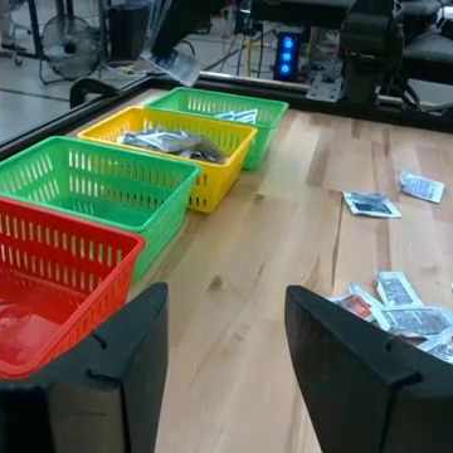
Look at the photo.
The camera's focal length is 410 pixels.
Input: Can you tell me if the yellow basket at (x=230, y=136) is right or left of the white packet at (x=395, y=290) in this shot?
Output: left
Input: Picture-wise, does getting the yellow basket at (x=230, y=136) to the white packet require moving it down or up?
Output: down
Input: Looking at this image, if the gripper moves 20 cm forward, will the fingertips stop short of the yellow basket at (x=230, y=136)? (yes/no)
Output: yes
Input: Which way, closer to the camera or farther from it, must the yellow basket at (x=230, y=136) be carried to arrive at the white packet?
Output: closer
